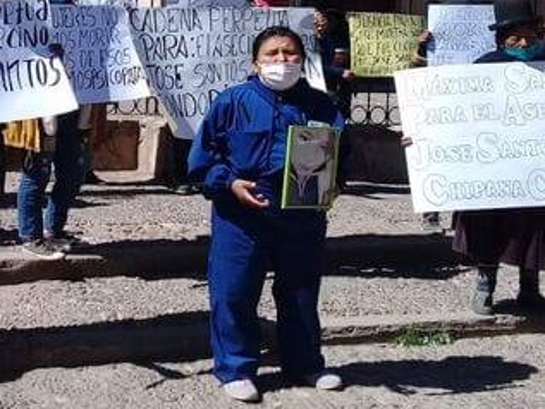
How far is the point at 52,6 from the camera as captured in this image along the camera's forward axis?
22.4 feet

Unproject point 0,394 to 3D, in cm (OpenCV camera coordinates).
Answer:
(-123, 86, 552)

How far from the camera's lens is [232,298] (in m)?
5.67

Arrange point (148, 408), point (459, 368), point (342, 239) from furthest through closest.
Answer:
point (342, 239) → point (459, 368) → point (148, 408)

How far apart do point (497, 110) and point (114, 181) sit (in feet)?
18.2

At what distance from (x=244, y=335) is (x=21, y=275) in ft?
7.38

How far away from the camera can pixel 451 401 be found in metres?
6.02

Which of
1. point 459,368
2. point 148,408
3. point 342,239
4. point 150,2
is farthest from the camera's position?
point 150,2

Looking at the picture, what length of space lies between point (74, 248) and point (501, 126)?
9.19 ft

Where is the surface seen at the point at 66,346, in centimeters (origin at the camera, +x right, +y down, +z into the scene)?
(-101, 70, 601)

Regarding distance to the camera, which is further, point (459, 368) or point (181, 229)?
point (181, 229)

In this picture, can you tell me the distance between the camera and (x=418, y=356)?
6.75 metres

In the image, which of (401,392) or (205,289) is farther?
(205,289)

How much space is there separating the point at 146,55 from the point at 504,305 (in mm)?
2643

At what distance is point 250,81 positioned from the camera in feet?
18.7

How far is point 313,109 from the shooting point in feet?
18.8

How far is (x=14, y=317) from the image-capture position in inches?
266

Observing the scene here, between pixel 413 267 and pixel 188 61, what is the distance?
2406 millimetres

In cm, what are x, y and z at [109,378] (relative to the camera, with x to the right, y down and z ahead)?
(-78, 83, 589)

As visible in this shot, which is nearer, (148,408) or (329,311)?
(148,408)

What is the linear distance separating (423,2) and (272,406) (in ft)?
67.6

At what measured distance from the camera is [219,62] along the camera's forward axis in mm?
7871

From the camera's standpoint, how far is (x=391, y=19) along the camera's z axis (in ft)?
37.4
